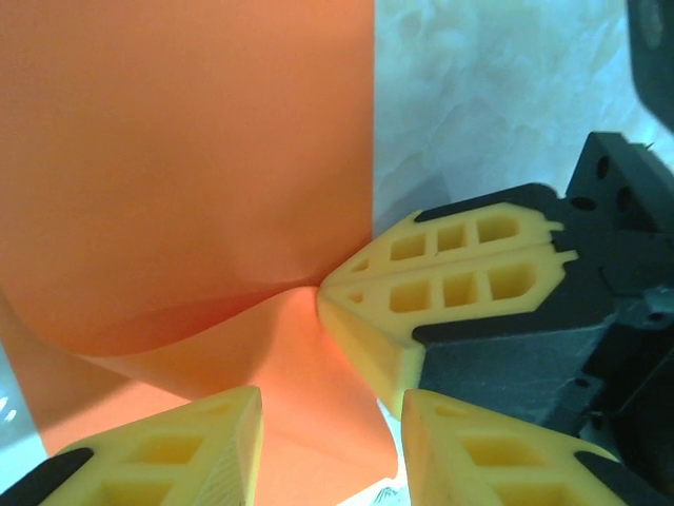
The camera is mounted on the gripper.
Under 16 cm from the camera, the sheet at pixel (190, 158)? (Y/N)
Y
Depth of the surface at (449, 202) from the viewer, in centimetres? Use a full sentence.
The z-distance from the camera to the surface at (449, 202) is 14.9 cm.
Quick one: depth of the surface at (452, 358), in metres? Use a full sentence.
The camera sees the surface at (452, 358) at a depth of 0.086 m.
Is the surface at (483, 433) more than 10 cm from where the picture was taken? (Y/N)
N
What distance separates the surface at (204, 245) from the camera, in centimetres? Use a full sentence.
From the viewpoint of this photo, the surface at (204, 245) is 10.1 cm away.
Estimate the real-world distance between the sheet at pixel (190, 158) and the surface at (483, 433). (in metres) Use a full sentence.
The direct distance between the sheet at pixel (190, 158) and the surface at (483, 433) works out to 0.081 m.
